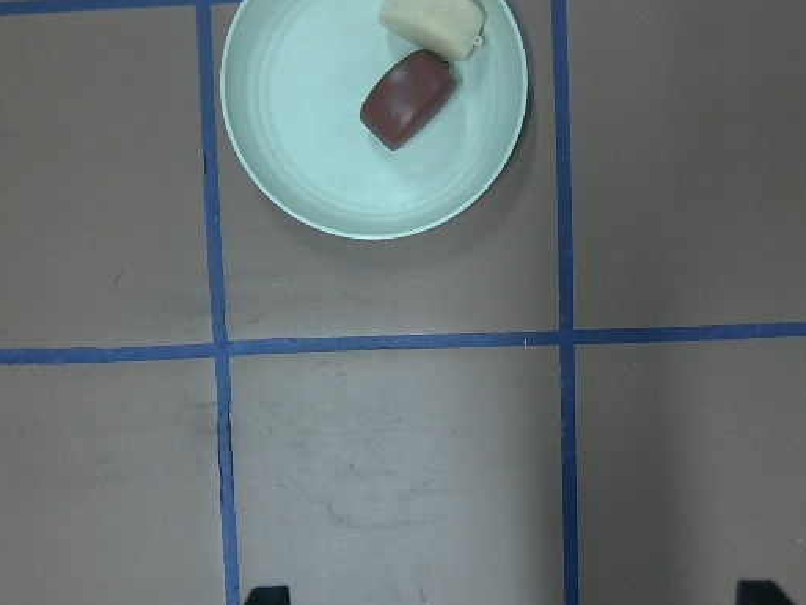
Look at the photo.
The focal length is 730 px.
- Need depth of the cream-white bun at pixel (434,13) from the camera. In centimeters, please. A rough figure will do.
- Roughly 47 cm.
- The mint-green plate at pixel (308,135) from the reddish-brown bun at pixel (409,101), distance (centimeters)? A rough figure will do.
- Straight line: 8 cm.
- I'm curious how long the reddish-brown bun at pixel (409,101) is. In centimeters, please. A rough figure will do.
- Roughly 6 cm.
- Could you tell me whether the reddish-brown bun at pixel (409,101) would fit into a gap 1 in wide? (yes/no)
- no
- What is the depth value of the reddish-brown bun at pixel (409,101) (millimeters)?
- 457 mm, roughly.
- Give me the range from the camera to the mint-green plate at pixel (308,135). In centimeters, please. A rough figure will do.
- Depth: 50 cm.
